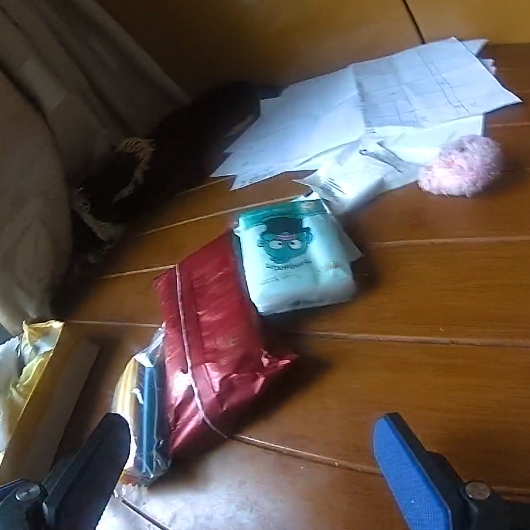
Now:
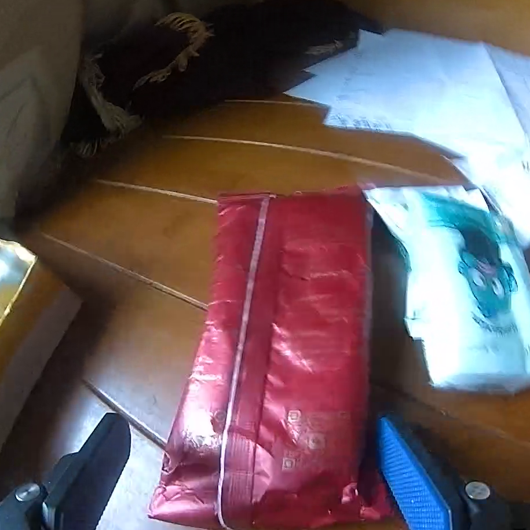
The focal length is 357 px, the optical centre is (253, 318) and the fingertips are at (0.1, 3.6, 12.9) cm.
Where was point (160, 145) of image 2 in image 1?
[137, 241]
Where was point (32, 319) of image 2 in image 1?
[64, 362]
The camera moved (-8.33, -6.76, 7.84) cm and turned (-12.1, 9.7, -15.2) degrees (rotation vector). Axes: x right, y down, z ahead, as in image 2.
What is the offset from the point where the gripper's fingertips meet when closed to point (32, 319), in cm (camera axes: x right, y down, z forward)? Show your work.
Same point in image 1: (64, 362)
Lens distortion: large, but it has little effect on this depth
Without the rotation = (64, 362) rotated by (12.1, -9.7, 15.2) degrees = (-20, 221)
Shift in y = 221 - 319 = -98 px
Pixels from centre = 221 - 318 = -97 px
Depth = (focal length × move down - pixels from centre × move ahead) / shift = (357 × (-6.76) - (-97) × 7.84) / (-98) = (-2413.32 - (-760.48)) / (-98) = -1652.84 / (-98) = 16.9 cm
Right of the camera ≈ -12.2 cm
Down from the camera ≈ 0.0 cm
From the fingertips = (right, down, depth) - fingertips = (-12.2, 0.0, 16.9) - (0.1, 3.6, 12.9) = (-12.3, -3.6, 4.0) cm
Between the fingers? no
